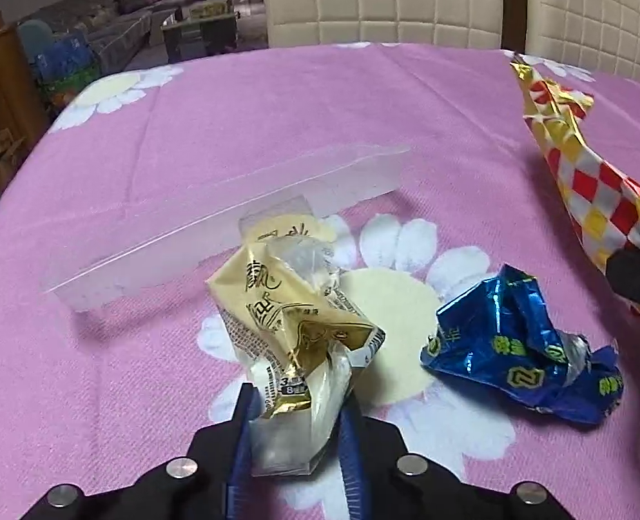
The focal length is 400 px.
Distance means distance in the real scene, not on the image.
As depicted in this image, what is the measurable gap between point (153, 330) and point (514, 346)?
0.443 ft

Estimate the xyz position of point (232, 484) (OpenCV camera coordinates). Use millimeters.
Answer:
(-18, 46, 71)

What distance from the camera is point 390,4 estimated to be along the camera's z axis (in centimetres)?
51.8

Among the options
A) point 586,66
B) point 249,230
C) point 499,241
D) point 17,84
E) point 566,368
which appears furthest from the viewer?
point 17,84

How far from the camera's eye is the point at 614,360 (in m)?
0.113

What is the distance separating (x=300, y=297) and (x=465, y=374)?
60 millimetres

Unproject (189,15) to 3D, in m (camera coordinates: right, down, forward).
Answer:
(-1.014, -2.023, 2.664)

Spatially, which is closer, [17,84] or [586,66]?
[586,66]

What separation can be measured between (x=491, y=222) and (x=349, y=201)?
77 mm

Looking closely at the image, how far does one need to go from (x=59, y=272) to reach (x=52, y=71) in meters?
2.395

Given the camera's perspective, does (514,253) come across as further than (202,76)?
No

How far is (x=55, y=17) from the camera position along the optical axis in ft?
8.766

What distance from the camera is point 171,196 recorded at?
0.216m

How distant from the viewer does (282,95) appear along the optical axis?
31.5 centimetres

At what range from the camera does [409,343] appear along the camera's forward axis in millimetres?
147

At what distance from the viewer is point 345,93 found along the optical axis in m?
0.317

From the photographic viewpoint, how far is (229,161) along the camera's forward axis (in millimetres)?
241

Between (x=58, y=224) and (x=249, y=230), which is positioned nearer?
(x=249, y=230)

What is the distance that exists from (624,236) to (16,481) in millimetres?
259

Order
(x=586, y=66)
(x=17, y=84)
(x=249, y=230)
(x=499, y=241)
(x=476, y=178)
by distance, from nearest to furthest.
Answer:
1. (x=249, y=230)
2. (x=499, y=241)
3. (x=476, y=178)
4. (x=586, y=66)
5. (x=17, y=84)

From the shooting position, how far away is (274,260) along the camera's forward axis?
4.92 inches

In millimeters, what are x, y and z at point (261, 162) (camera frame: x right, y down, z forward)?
(-35, -60, 237)

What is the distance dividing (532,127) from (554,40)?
0.603m
